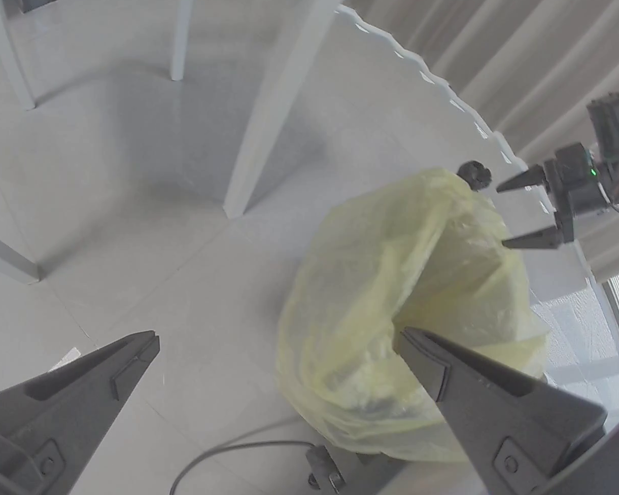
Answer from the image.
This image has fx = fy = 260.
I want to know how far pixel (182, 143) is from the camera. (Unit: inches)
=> The z-distance from the camera to pixel (182, 143) is 16.6 inches.
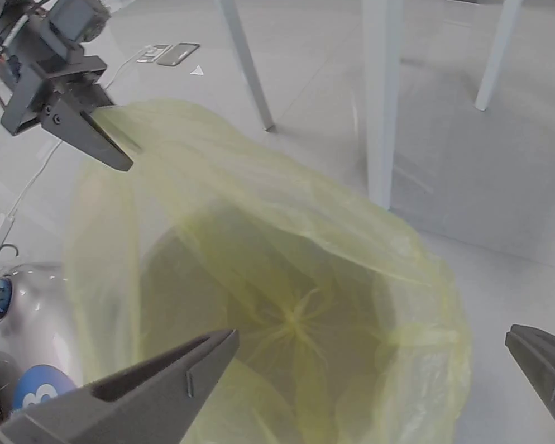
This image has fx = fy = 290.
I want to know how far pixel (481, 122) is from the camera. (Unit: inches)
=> The z-distance from the camera to pixel (481, 122) is 19.0 inches.
